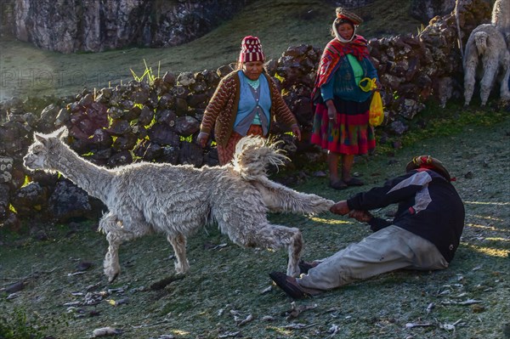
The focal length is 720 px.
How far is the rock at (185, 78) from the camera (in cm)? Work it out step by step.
Edge pixels: (176, 78), (194, 78)
Actual span ≈ 23.0 cm
Apparent span = 194 - 176 = 18 px
Distance = focal length * actual span / apparent span = 720 * 23.0 / 18 = 920.0 cm
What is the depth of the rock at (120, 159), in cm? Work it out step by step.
Edge pixels: (107, 163), (132, 157)
Actual span ≈ 31.3 cm
Apparent span = sqrt((132 - 107)^2 + (163 - 157)^2) = 26 px
Distance = focal length * actual span / apparent span = 720 * 31.3 / 26 = 866.8 cm
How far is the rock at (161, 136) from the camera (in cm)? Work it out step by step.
Edge pixels: (148, 132), (179, 137)
Actual span ≈ 39.9 cm
Apparent span = sqrt((179 - 148)^2 + (137 - 132)^2) = 31 px
Distance = focal length * actual span / apparent span = 720 * 39.9 / 31 = 926.7 cm
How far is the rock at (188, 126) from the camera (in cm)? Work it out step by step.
Edge pixels: (174, 126), (199, 126)
Actual span ≈ 31.0 cm
Apparent span = 199 - 174 = 25 px
Distance = focal length * actual span / apparent span = 720 * 31.0 / 25 = 892.8 cm
